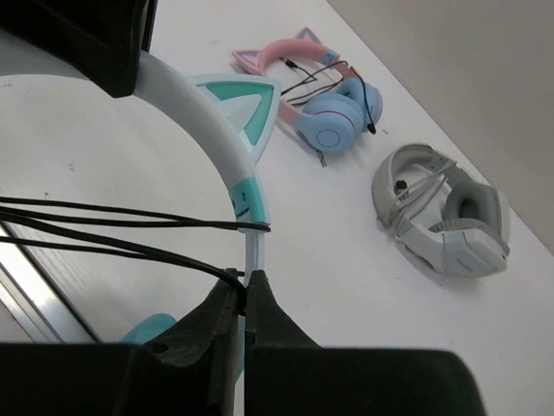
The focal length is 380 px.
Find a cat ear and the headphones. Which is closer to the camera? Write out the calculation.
Cat ear: pixel (246, 99), depth: about 19.1 cm
Headphones: pixel (467, 246), depth: about 49.6 cm
Compare the depths: 19.1 < 49.6
Closer to the camera: cat ear
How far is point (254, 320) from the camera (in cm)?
9.1
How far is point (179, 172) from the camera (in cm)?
45.5
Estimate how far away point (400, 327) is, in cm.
50.1
